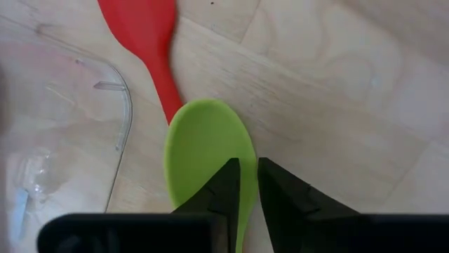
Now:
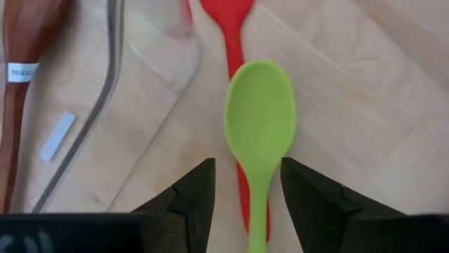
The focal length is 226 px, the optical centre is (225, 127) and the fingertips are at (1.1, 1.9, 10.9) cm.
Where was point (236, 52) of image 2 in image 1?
[168, 91]
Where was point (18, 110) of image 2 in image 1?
out of view
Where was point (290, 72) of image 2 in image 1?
[243, 100]
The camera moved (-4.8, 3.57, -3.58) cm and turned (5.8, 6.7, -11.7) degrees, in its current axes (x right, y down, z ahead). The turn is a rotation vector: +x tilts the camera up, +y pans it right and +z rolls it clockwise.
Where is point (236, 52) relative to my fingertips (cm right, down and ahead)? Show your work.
In image 1: (168, 91)
Lens distortion: small
Corrected for the turn = (168, 91) rotated by (-5.8, -6.7, 11.7) degrees = (147, 99)
Disparity in x = 147 - 236 = -89 px
Pixels from centre = 147 - 225 = -78 px
Depth = (focal length × move right - pixels from centre × move ahead) / disparity = (226 × (-4.8) - (-78) × (-3.58)) / (-89) = (-1084.8 - 279.24) / (-89) = -1364.04 / (-89) = 15.3 cm
Right of the camera = (x - centre x) × depth / focal length = (236 - 225) × 15.3 / 226 = 0.7 cm
Down from the camera = (y - centre y) × depth / focal length = (52 - 127) × 15.3 / 226 = -5.1 cm
From the fingertips = (right, down, depth) - fingertips = (0.7, -5.1, 15.3) - (1.1, 1.9, 10.9) = (-0.4, -7.0, 4.4) cm
Between the fingers? no
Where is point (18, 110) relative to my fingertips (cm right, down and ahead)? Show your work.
In image 1: out of view, so can't triangulate
Estimated depth ≈ 16.3 cm
Right of the camera ≈ -15.2 cm
Down from the camera ≈ -1.2 cm
From the fingertips = (right, down, depth) - fingertips = (-15.2, -1.2, 16.3) - (1.1, 1.9, 10.9) = (-16.3, -3.1, 5.4) cm
Between the fingers? no
